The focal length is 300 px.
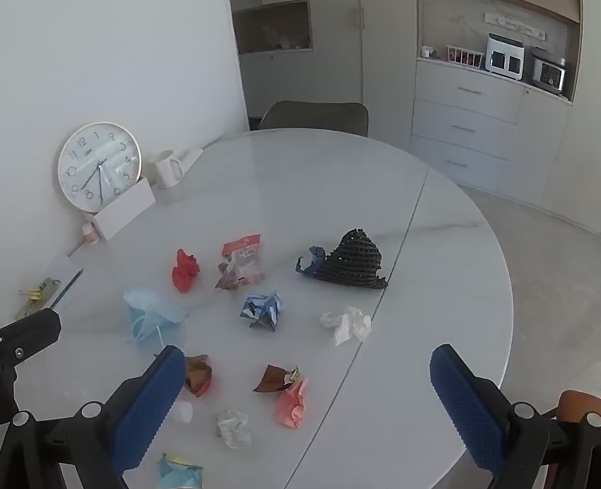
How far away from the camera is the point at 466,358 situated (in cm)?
37.0

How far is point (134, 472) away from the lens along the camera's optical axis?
27.2 cm

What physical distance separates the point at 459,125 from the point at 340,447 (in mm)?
2146

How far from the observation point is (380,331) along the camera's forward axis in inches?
16.82

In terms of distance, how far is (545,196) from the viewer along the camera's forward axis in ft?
5.474

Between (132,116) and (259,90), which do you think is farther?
(259,90)

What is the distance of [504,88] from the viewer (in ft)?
4.677

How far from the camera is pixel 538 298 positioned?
4.045 feet

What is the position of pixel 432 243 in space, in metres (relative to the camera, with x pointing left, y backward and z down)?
(-0.270, -0.561, -0.005)

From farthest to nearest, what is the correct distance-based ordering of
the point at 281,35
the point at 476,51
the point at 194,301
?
the point at 281,35
the point at 476,51
the point at 194,301

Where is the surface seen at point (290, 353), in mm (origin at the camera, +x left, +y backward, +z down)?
(15, -415, 161)

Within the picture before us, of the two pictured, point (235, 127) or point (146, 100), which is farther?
point (235, 127)

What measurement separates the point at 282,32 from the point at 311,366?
8.375 feet

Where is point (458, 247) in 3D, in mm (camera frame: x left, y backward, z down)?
(-325, -546, 2)

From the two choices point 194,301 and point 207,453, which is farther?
point 194,301

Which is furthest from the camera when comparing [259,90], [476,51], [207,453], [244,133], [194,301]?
[259,90]

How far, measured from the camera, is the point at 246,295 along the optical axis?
1.659 ft

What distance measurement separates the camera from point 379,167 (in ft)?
2.671

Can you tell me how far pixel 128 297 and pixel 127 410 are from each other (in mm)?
420

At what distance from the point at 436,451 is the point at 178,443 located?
34.6 cm

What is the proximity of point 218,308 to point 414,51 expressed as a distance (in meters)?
2.032

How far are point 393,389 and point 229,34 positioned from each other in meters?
1.284

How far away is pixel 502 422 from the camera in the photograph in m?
0.055
